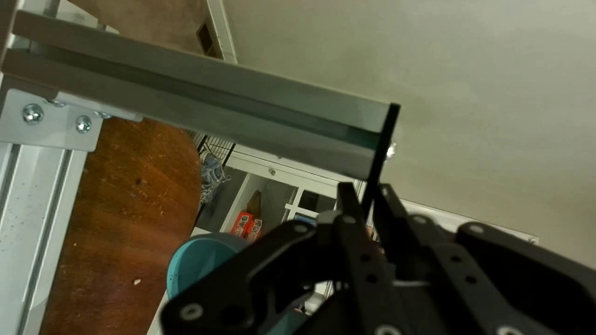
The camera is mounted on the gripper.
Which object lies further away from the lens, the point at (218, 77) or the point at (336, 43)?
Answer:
point at (336, 43)
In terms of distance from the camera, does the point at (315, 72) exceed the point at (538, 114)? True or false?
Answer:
True
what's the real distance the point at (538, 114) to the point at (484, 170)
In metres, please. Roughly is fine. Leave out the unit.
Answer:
0.6
